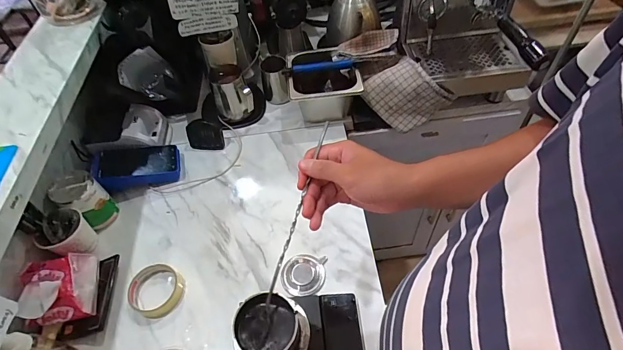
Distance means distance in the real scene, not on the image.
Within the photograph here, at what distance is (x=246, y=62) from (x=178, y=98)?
209 millimetres

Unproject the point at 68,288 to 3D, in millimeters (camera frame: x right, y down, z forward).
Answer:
(-372, 174, 544)

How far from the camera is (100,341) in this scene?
22.40 inches

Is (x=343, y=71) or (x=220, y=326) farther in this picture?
(x=343, y=71)

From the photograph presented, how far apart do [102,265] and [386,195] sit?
525mm

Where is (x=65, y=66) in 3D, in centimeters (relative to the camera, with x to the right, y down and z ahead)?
(-41.7, -18.4, 60.3)

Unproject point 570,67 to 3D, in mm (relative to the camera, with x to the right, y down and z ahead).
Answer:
(255, -106, 350)

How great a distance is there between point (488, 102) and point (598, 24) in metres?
0.42

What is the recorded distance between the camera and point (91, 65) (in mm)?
671

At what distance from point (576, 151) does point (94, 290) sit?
0.66 m

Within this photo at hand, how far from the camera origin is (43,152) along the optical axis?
1.669 ft

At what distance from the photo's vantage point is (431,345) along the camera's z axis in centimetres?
28.0

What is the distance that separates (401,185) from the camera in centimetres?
37.7

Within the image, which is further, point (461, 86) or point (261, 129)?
point (261, 129)

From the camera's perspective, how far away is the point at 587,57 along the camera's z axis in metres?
0.33

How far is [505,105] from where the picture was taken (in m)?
0.83

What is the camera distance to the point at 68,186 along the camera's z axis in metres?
0.63

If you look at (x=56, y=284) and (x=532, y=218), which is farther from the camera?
(x=56, y=284)

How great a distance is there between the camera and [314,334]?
540mm

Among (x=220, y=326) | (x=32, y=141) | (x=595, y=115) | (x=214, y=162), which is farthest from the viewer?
(x=214, y=162)

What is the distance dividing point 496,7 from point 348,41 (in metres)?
0.29

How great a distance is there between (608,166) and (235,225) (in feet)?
1.93

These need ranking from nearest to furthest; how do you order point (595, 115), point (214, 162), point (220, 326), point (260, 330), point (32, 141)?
point (595, 115)
point (260, 330)
point (32, 141)
point (220, 326)
point (214, 162)
